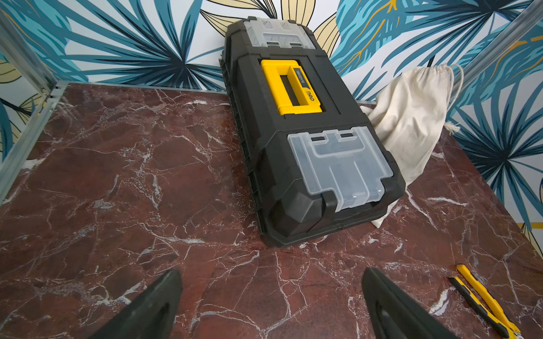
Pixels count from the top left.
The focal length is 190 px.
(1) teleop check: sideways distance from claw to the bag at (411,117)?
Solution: Right 20.6 centimetres
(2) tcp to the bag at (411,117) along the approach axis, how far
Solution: 21.8 centimetres
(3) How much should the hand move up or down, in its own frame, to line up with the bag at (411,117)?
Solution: Up 2.5 centimetres
